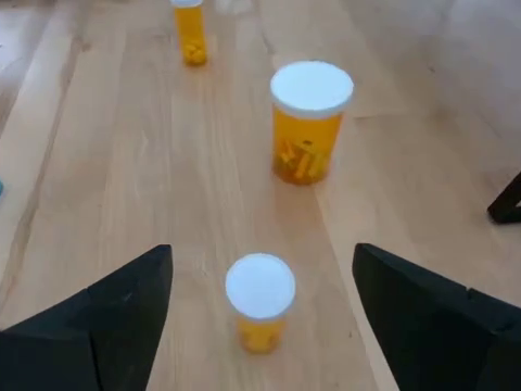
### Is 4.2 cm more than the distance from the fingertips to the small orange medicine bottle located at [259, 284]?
yes

